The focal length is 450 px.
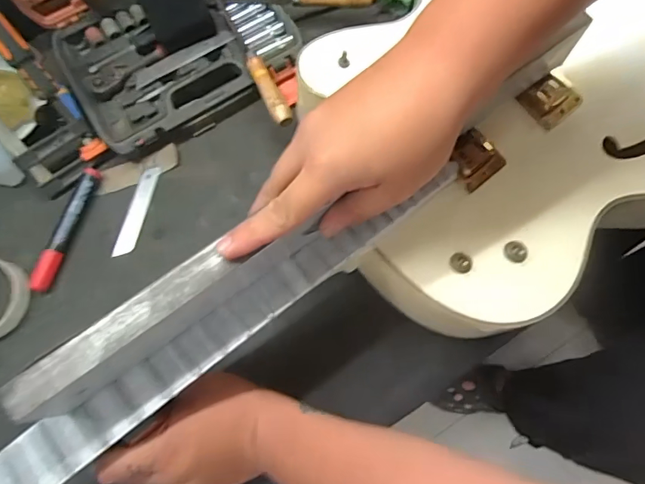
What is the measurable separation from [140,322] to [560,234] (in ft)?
1.074

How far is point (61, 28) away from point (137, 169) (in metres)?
0.199

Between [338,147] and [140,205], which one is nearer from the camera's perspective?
[338,147]

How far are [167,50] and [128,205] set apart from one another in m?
0.189

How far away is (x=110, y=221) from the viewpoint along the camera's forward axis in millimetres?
484

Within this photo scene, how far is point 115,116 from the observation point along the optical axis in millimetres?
496

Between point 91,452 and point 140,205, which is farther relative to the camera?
point 140,205

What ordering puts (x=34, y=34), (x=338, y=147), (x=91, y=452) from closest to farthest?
(x=338, y=147) < (x=91, y=452) < (x=34, y=34)

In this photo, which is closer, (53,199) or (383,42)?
(383,42)

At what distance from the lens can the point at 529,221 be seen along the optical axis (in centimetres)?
36.8

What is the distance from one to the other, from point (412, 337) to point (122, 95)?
41.2cm

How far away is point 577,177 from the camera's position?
0.377 m

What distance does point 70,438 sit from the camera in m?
0.318

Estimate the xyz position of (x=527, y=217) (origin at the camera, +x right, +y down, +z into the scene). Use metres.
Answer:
(0.170, -0.021, 0.369)

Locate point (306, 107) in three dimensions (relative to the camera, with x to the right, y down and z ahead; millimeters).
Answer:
(-18, -144, 477)

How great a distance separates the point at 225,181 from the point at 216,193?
1.7 centimetres

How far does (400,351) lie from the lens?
0.431m

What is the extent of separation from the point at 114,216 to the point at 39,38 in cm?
24.3

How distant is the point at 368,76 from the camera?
0.277m

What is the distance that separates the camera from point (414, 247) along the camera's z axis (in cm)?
35.6

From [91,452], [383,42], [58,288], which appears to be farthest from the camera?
[58,288]

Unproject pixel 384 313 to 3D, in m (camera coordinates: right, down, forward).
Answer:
(0.062, 0.071, 0.443)

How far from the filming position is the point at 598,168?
14.93 inches
